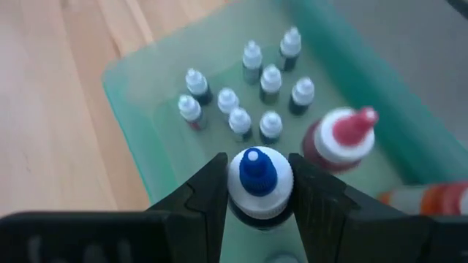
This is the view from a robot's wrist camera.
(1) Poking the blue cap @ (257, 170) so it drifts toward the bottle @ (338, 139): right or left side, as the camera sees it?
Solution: Left
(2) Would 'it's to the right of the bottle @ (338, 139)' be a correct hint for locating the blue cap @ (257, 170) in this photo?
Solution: No
